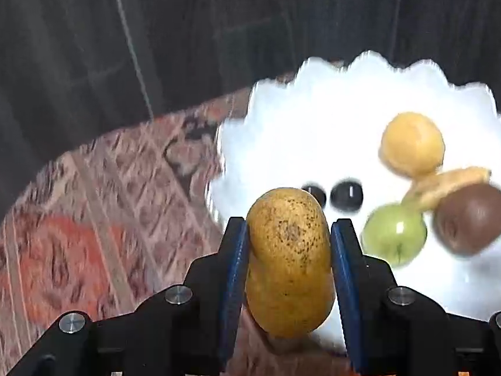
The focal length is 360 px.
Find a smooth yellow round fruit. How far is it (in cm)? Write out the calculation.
Pixel: (412, 144)
Endpoints: (405, 177), (421, 114)
Span in pixels = √((421 − 405)² + (177 − 114)²) = 65 px
Physical span ≈ 5.8 cm
Depth = focal length × physical span / span in pixels = 360 × 5.8 / 65 = 32.1 cm
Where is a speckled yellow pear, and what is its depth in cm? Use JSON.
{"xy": [289, 263], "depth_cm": 10.2}
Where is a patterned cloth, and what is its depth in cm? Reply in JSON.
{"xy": [107, 208], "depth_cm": 30.5}
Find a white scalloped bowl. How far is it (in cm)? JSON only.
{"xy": [270, 114], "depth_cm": 32.4}
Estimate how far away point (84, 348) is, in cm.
5.5
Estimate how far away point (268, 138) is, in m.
0.318
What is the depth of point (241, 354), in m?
0.219
